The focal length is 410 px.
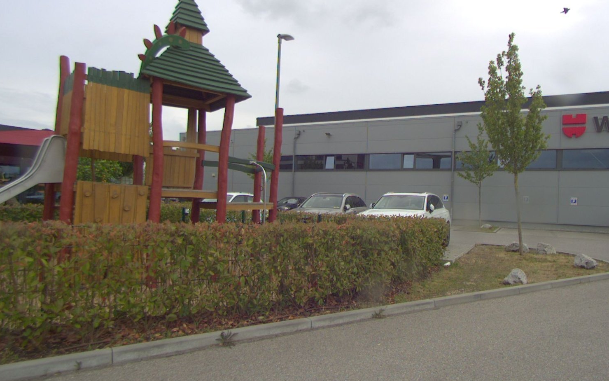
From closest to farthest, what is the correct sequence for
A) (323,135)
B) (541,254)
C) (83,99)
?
(83,99), (541,254), (323,135)

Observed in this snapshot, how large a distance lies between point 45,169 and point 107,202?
1137 millimetres

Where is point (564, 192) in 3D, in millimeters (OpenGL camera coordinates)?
(15054, -149, -22592)

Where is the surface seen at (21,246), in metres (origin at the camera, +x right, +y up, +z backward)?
(-2.38, -0.46, -3.57)

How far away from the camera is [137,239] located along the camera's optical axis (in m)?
3.98

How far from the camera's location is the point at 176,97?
27.5ft

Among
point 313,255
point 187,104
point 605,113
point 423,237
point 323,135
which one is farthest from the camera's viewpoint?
point 323,135

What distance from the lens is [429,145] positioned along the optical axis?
87.0 feet

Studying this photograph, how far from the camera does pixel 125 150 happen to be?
6682 mm

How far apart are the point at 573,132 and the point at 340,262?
75.8 feet

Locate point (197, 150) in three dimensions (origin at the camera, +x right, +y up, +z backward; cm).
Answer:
(-221, 81, -865)

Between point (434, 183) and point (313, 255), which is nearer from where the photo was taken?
point (313, 255)

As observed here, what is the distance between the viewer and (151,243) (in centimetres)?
407

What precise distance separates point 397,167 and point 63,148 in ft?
77.3

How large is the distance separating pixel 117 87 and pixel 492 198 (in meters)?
23.2

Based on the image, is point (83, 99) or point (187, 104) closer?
point (83, 99)

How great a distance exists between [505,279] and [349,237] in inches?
126

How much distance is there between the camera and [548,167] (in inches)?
908

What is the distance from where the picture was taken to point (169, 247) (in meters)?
4.15

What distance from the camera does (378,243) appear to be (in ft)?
18.1

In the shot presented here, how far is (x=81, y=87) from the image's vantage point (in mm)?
7525

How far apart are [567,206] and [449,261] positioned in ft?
59.0

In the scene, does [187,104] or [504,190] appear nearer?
[187,104]
